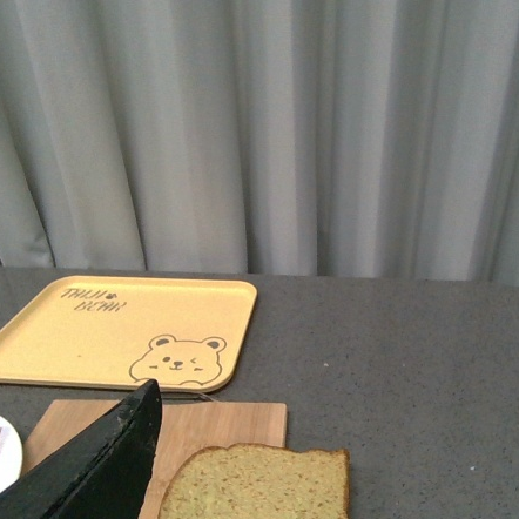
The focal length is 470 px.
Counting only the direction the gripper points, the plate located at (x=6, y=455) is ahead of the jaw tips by 20 cm.
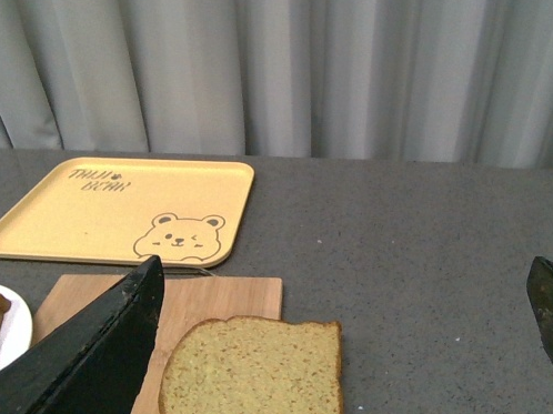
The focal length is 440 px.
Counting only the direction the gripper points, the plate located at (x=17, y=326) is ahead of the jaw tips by 20 cm.
